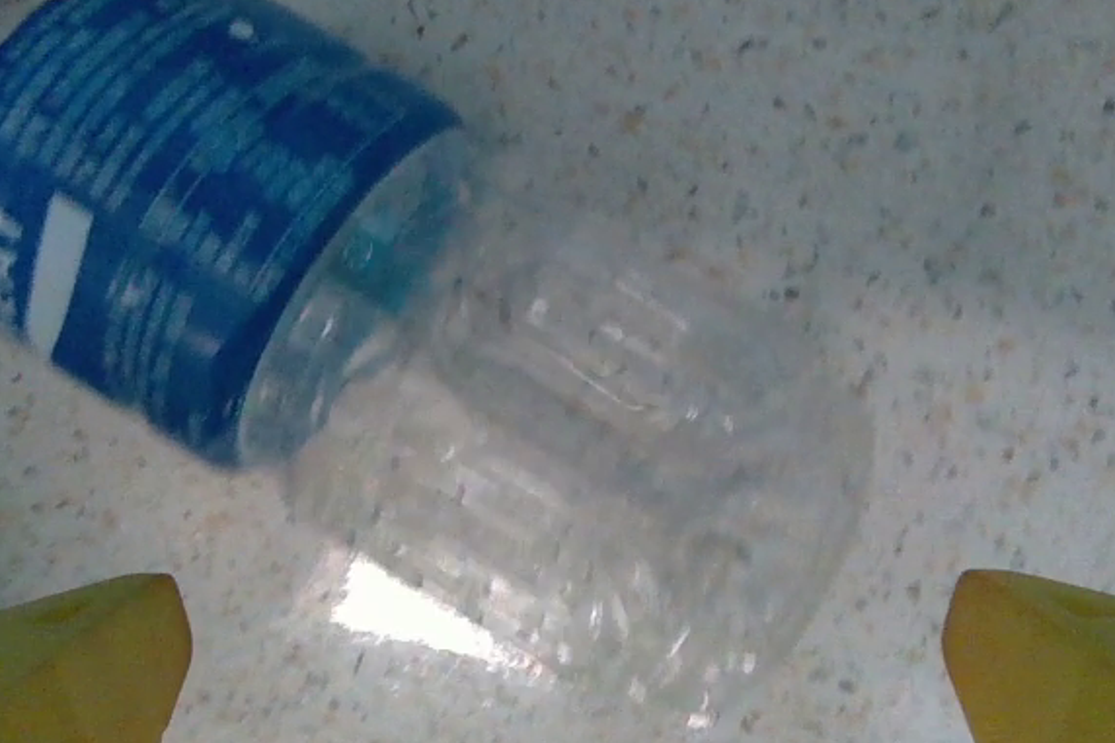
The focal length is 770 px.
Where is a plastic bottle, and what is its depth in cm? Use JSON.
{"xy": [240, 229], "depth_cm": 9.2}
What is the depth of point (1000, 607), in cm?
8.3
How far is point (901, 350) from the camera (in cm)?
14.3
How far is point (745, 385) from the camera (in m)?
0.147
